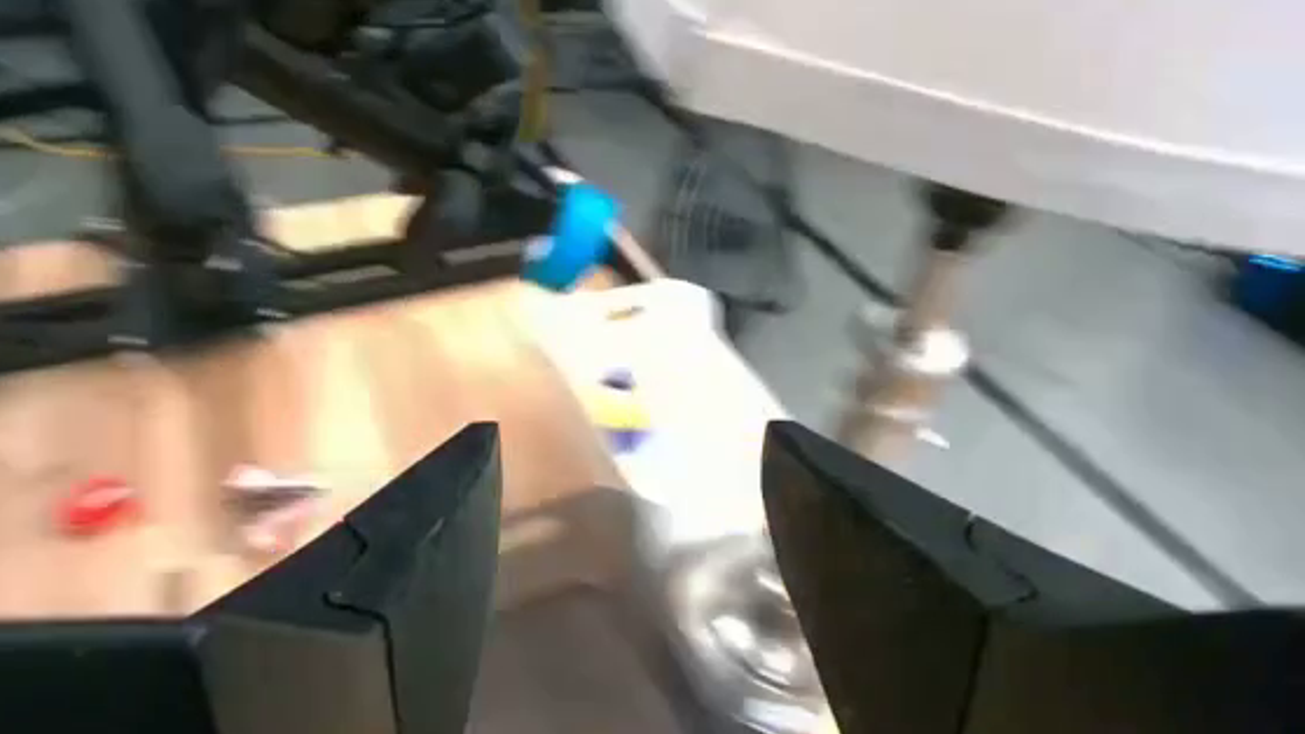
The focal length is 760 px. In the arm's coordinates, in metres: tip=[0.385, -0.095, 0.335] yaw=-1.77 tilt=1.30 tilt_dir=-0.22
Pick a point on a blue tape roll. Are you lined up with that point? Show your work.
Blue tape roll: pixel (569, 253)
Going straight down, the gripper lands: below the picture
Offset right in the picture ≈ -0.005 m
Offset up in the picture ≈ 0.299 m
Picture right, in the arm's axes = (cos(yaw), sin(yaw)) = (cos(-1.77), sin(-1.77)) = (-0.198, -0.980)
Picture up, in the arm's axes = (-sin(yaw), cos(yaw)) = (0.980, -0.198)
Move = offset right * picture right + offset up * picture up = -0.005 * (-0.198, -0.980) + 0.299 * (0.980, -0.198) = (0.294, -0.054) m
Target = tip + move = (0.385, -0.095) + (0.294, -0.054) = (0.679, -0.149) m
Length of the move = sqrt(0.294^2 + (-0.054)^2) = 0.299 m
Lined up (within 0.02 m)? 0.299 >= 0.02, so no
